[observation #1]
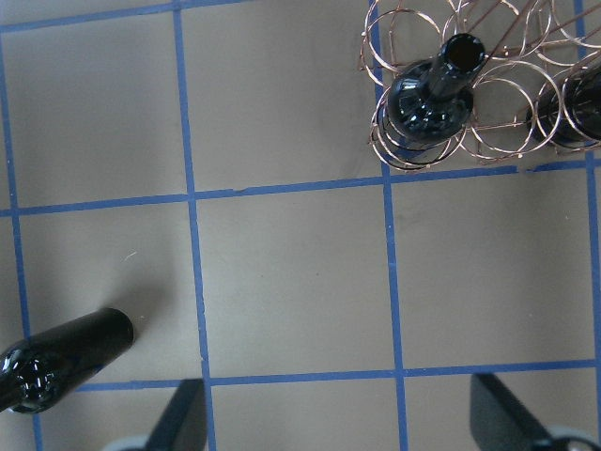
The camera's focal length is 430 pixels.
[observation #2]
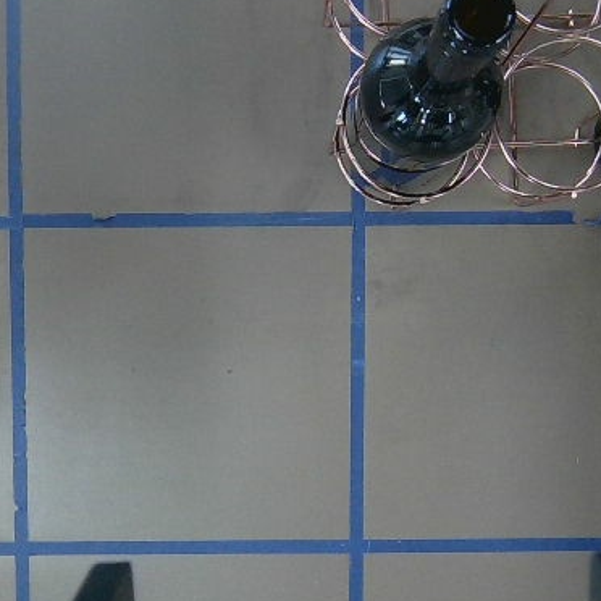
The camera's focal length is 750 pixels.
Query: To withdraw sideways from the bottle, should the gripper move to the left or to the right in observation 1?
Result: Right.
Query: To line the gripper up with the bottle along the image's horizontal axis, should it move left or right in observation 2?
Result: Right.
